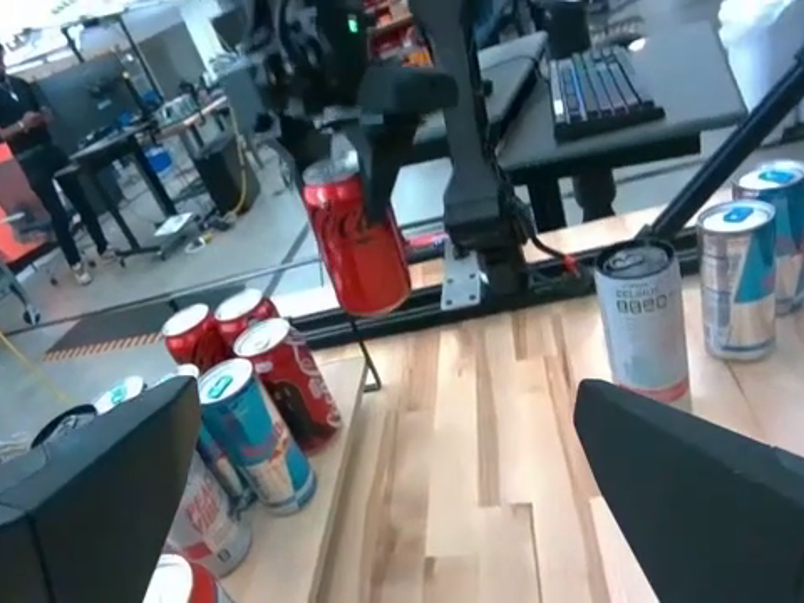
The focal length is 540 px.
[request] Image-space vertical direction needed to move the red can seen at [359, 245] onto the blue canned beverage seen at [240, 416]: up or down?
[reply] down
[request] is the blue canned beverage seen at [240, 416] on the right or left of the robot hand in this shot?
[reply] left
